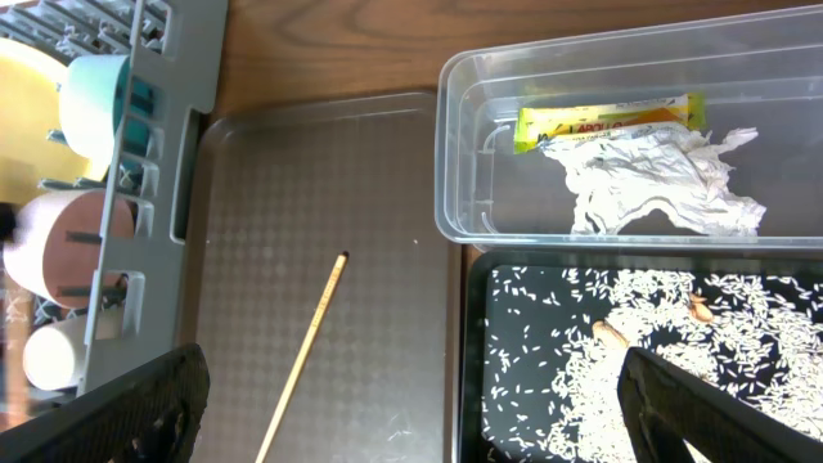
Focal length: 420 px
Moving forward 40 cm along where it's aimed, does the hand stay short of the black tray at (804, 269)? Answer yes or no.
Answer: No
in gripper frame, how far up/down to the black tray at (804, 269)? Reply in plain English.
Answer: The TCP, moving up or down in the end effector's frame to center on the black tray at (804, 269), needs to go 7.4 cm down.
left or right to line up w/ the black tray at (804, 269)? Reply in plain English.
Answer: To bring the tool in line with the black tray at (804, 269), nudge it right.
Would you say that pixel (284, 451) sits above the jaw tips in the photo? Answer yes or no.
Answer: No.
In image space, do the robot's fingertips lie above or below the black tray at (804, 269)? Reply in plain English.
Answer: In the 2D image, the robot's fingertips are below the black tray at (804, 269).
